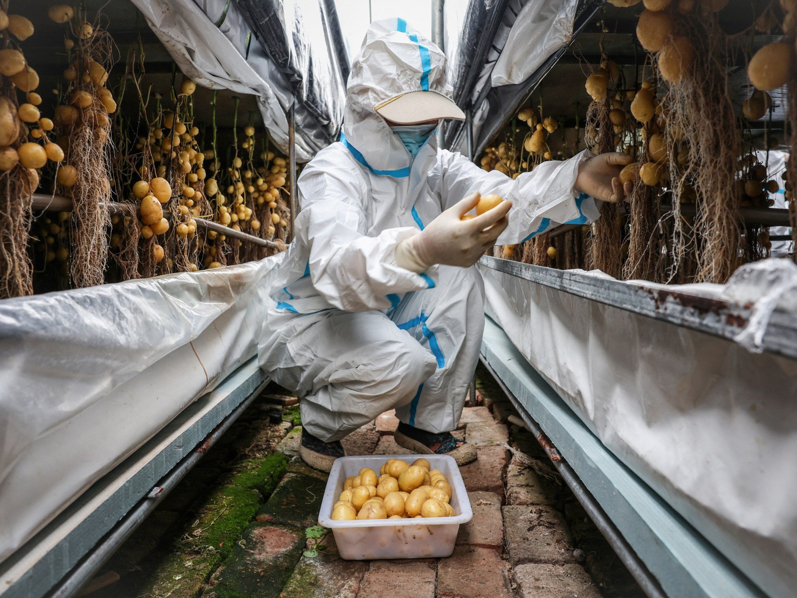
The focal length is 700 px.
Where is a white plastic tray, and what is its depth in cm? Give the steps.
Pixel: (394, 529)
Opposite edges: (319, 515), (471, 517)
Apparent span = sqrt((471 - 319)^2 + (517 - 515)^2) = 152 px
Actual span ≈ 30.3 cm
Depth = focal length * actual span / apparent span = 700 * 30.3 / 152 = 139.5 cm
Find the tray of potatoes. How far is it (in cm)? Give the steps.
Pixel: (395, 506)
Opposite edges: (320, 510), (468, 504)
Apparent span = sqrt((468 - 320)^2 + (510 - 504)^2) = 148 px
Actual span ≈ 30.5 cm
Depth = focal length * actual span / apparent span = 700 * 30.5 / 148 = 144.3 cm
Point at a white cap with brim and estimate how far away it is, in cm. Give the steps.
Pixel: (419, 109)
Opposite edges: (375, 109), (459, 108)
Apparent span = sqrt((459 - 375)^2 + (109 - 108)^2) = 84 px
Actual span ≈ 19.2 cm
Depth = focal length * actual span / apparent span = 700 * 19.2 / 84 = 160.0 cm
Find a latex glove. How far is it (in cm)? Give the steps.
Pixel: (453, 238)
Opposite edges: (396, 263), (511, 207)
Apparent span = sqrt((511 - 396)^2 + (263 - 207)^2) = 128 px
Actual span ≈ 24.3 cm
Depth = focal length * actual span / apparent span = 700 * 24.3 / 128 = 132.9 cm
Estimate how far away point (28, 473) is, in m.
1.00
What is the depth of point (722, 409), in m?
0.92
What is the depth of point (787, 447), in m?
0.83
